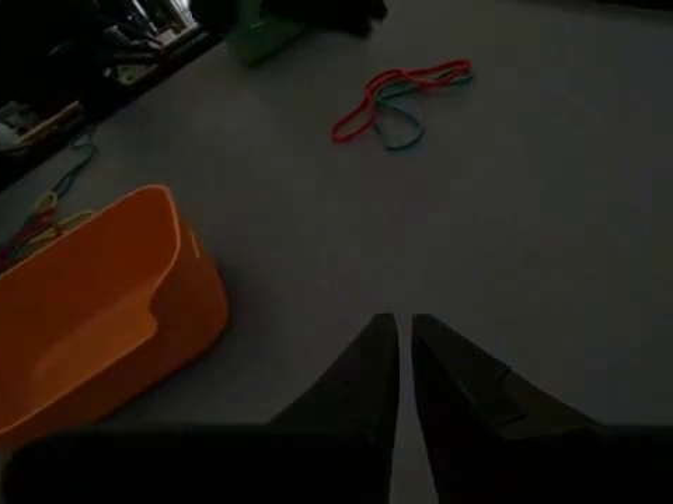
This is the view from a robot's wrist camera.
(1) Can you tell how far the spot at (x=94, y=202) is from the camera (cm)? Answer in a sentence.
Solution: As far as I can tell, the spot at (x=94, y=202) is 46.0cm from the camera.
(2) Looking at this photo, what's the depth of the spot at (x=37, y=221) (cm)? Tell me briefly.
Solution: The spot at (x=37, y=221) sits 47.7cm from the camera.
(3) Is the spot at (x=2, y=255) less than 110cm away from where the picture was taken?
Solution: yes
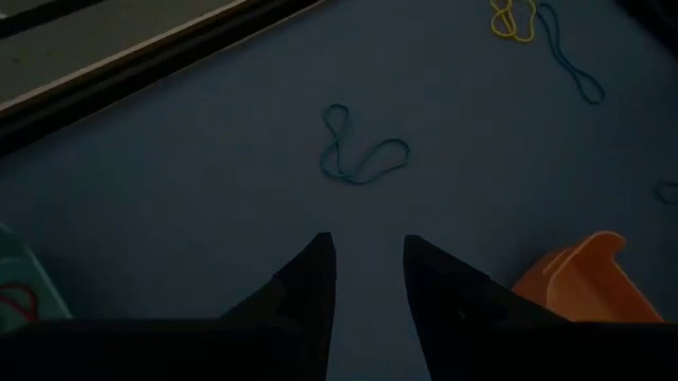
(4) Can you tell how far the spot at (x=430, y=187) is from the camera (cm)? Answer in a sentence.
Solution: As far as I can tell, the spot at (x=430, y=187) is 31.4cm from the camera.
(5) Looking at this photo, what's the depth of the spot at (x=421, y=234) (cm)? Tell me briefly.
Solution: The spot at (x=421, y=234) sits 29.6cm from the camera.
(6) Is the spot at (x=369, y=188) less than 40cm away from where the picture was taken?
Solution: yes
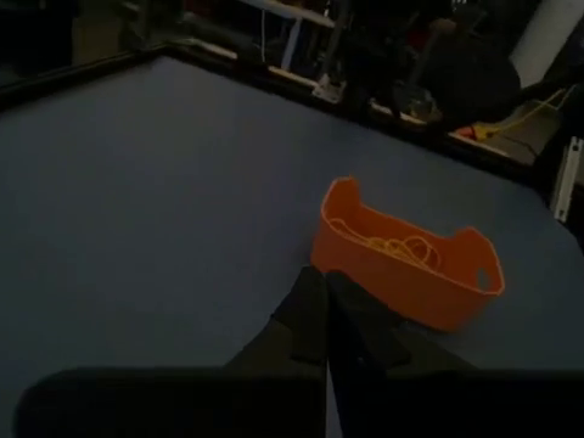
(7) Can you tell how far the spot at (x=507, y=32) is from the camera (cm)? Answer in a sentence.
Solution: As far as I can tell, the spot at (x=507, y=32) is 371.1cm from the camera.
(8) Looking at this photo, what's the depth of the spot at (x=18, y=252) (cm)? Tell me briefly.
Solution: The spot at (x=18, y=252) sits 26.9cm from the camera.
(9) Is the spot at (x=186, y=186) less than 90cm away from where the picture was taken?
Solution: yes
